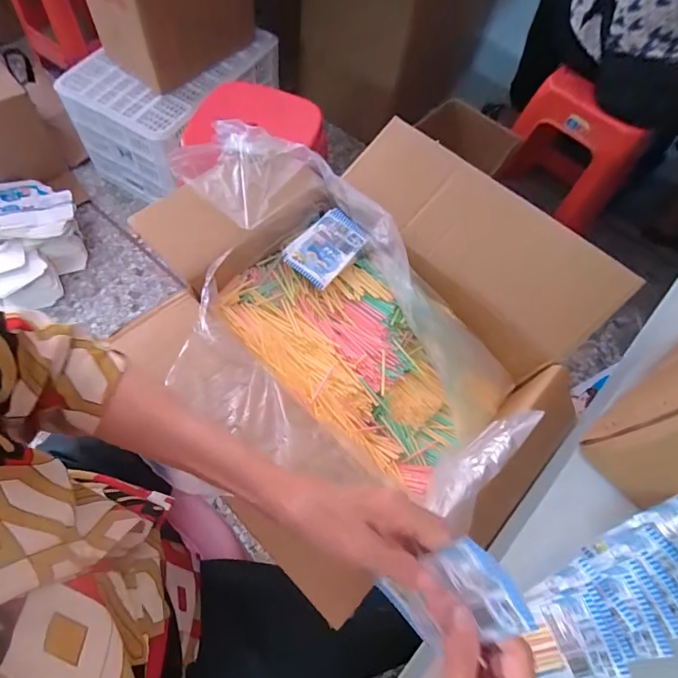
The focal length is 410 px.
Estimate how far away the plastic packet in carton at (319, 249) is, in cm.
56.1
